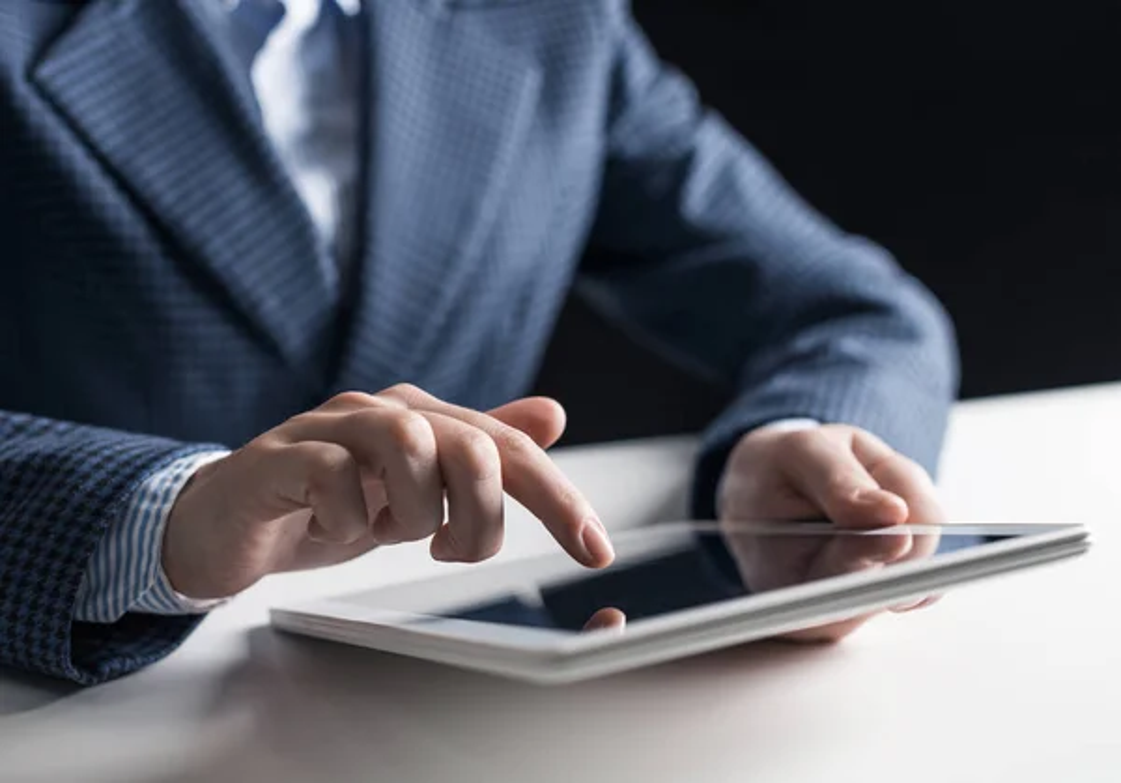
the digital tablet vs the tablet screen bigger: digital tablet
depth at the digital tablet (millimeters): 770
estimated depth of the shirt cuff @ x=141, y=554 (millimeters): 812
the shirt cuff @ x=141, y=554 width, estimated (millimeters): 65
